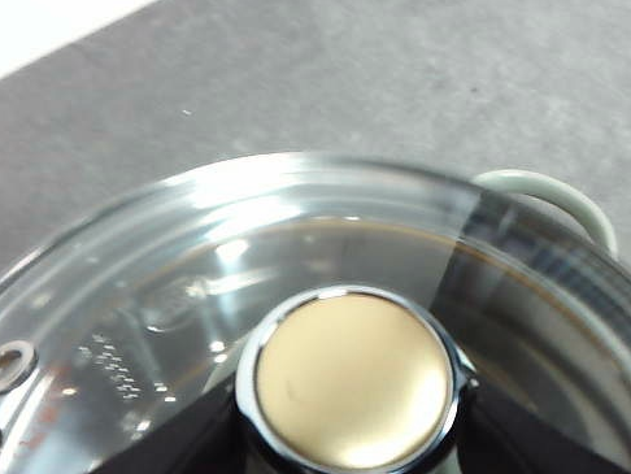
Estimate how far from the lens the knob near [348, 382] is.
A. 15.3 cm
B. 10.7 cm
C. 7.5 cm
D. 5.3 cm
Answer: B. 10.7 cm
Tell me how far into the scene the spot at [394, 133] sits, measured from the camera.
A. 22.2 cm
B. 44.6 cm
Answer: B. 44.6 cm
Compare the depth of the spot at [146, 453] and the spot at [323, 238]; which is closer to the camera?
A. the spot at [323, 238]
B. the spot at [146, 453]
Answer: B. the spot at [146, 453]
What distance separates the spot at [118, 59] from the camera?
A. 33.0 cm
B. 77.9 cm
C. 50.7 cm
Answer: C. 50.7 cm
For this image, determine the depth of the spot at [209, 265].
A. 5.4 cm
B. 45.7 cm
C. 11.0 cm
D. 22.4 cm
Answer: D. 22.4 cm
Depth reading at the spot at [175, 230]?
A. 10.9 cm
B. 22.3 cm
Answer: B. 22.3 cm
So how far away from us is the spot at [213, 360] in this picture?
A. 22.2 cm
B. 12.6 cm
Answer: A. 22.2 cm
